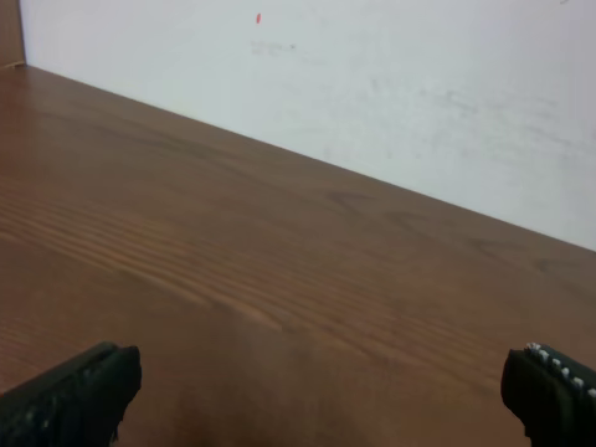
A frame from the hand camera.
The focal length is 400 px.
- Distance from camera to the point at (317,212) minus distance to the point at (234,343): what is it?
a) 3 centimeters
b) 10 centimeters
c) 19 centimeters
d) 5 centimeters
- c)
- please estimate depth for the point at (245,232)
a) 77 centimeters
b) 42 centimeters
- b)
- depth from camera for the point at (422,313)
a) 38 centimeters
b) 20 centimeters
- a)
